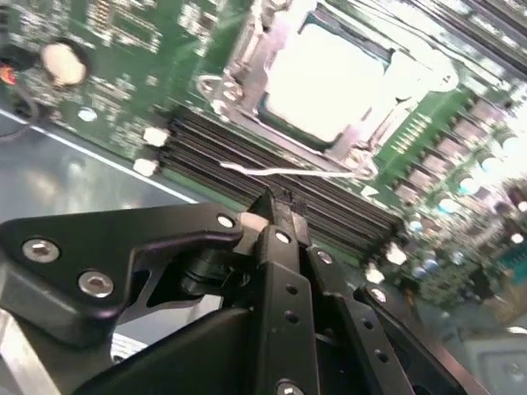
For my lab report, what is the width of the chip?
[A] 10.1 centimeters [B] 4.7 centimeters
[B] 4.7 centimeters
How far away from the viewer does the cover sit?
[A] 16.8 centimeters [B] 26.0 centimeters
[A] 16.8 centimeters
